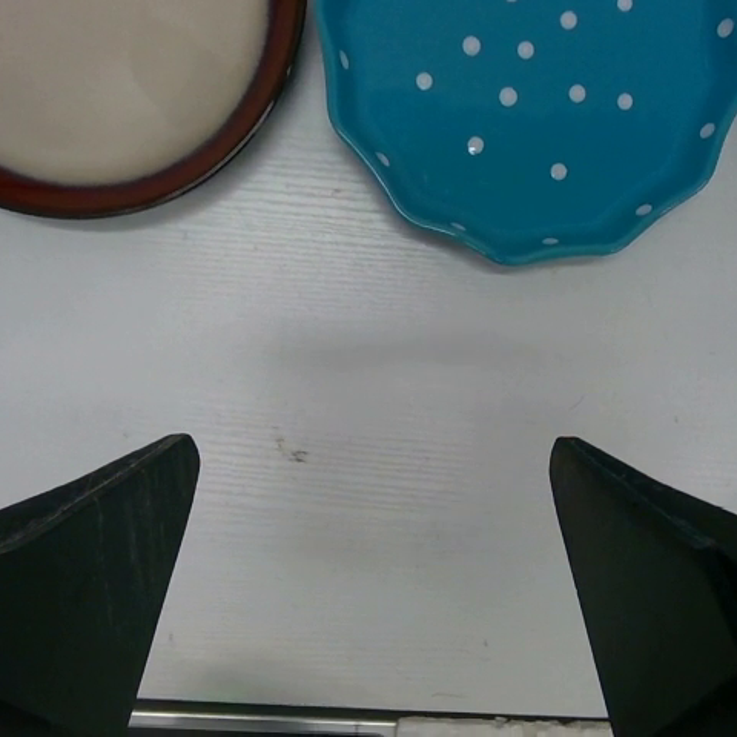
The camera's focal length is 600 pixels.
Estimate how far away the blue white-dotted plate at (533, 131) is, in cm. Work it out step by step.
Actual span ~ 17.5 cm
Opposite edges: (340, 132), (725, 132)
Span in pixels = 725 - 340 = 385 px
Depth = focal length * actual span / span in pixels = 600 * 17.5 / 385 = 27.3 cm
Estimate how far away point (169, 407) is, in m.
0.291
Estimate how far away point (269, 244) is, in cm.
28.4
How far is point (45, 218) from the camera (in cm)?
27.5
